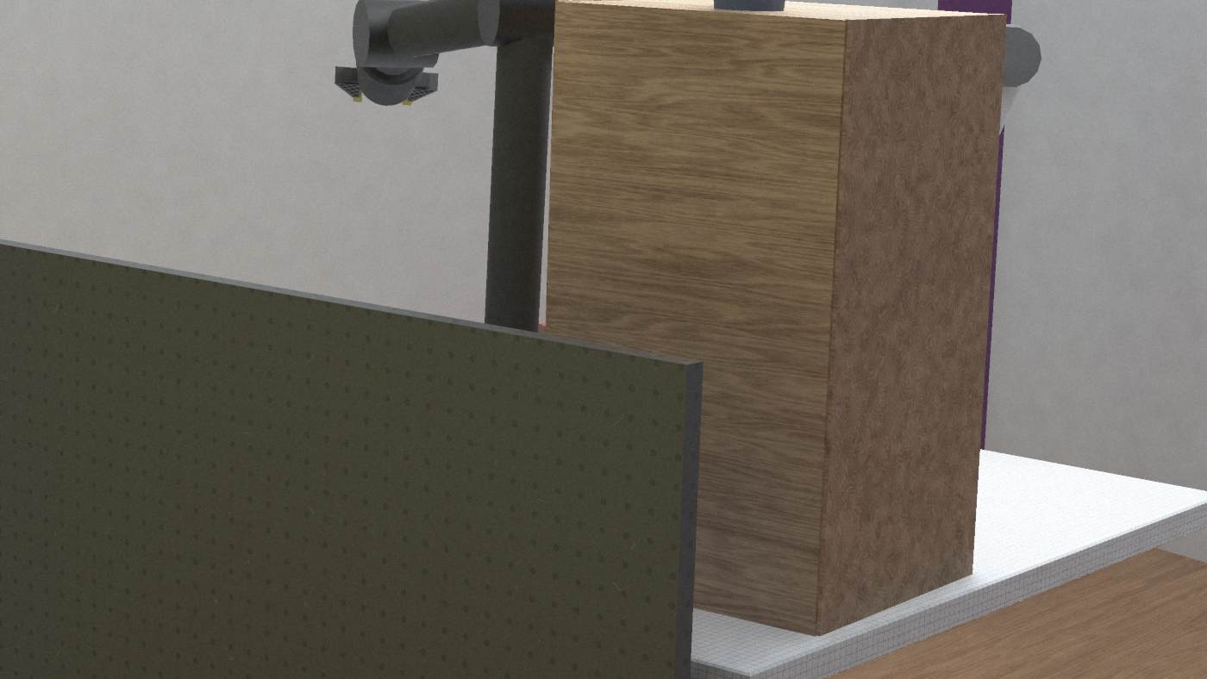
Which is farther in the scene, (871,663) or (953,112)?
(871,663)

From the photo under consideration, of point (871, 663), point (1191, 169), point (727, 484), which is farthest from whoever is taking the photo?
point (1191, 169)

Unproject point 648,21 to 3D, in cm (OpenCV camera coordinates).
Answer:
(3.7, -26.2, 205.7)

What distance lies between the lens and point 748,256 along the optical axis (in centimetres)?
202.6

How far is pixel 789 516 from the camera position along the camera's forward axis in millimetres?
2033

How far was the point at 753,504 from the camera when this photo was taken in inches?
80.81

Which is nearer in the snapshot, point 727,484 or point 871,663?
point 727,484

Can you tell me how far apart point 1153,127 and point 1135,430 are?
0.69m

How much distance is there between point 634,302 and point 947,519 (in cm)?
34.6

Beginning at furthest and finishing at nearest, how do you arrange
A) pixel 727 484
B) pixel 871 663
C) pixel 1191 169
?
pixel 1191 169
pixel 871 663
pixel 727 484

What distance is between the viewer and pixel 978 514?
96.88 inches

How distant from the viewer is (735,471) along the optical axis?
206.0 centimetres

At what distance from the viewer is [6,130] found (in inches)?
192.47

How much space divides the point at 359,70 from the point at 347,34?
9.164ft

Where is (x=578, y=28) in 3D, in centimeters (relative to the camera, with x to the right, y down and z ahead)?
(-2.1, -26.3, 210.1)

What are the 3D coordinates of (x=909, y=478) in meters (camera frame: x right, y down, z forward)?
(0.261, 0.119, 2.122)

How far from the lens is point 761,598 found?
2059 mm

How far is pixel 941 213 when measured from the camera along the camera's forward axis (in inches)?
82.84

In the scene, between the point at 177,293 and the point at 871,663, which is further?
the point at 871,663

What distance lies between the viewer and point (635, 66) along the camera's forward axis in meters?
2.07

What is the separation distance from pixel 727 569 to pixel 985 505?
509mm

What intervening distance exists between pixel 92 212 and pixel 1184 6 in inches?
94.89

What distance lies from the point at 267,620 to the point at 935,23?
2.455 feet
